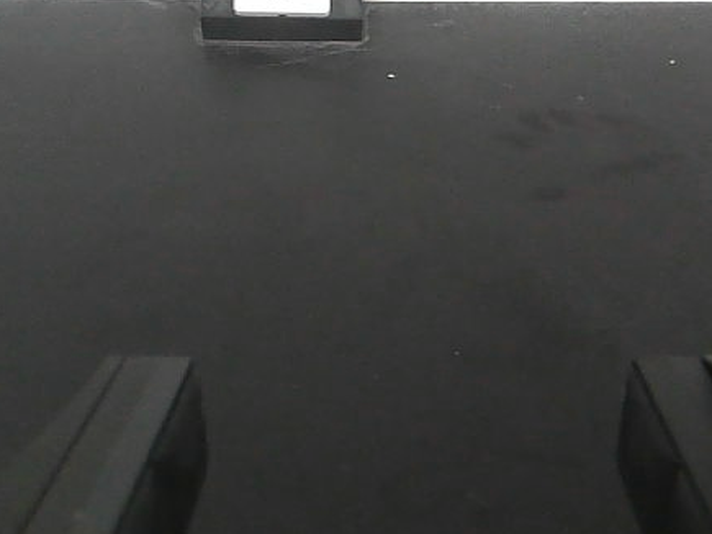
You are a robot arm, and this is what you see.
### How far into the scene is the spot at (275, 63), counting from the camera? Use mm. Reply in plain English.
The spot at (275, 63) lies at roughly 705 mm from the camera.

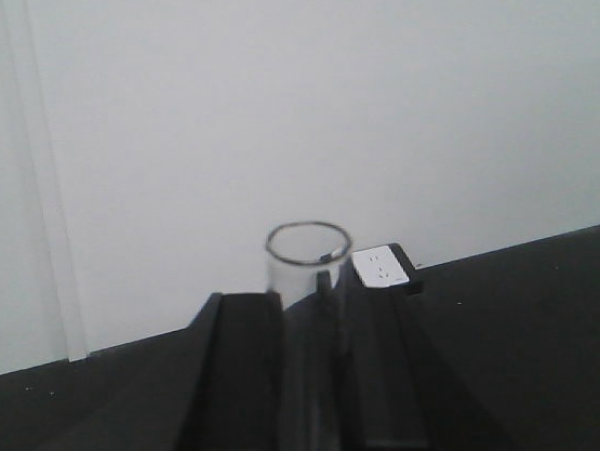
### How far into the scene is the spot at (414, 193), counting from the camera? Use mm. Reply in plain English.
The spot at (414, 193) lies at roughly 1003 mm from the camera.

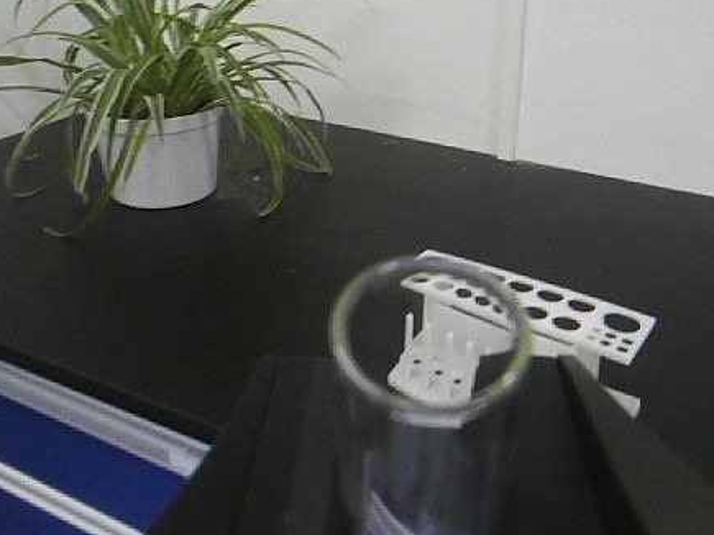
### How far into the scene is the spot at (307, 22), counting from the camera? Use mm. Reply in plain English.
The spot at (307, 22) lies at roughly 1346 mm from the camera.

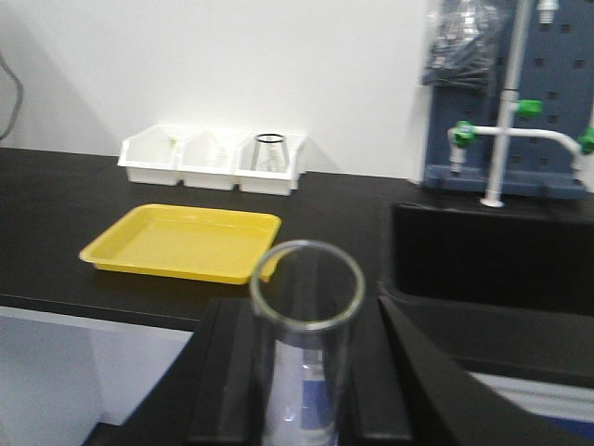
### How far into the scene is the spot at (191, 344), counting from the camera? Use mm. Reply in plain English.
The spot at (191, 344) lies at roughly 101 mm from the camera.

